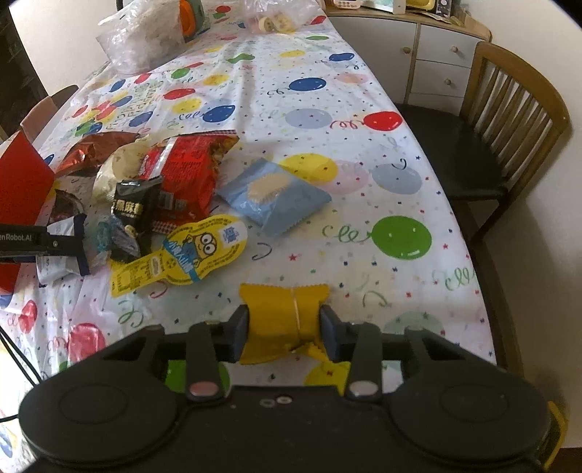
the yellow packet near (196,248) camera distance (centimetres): 20
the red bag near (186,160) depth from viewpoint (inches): 9
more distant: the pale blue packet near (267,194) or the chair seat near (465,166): chair seat
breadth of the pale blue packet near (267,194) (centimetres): 5
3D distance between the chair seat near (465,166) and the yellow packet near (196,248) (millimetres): 794
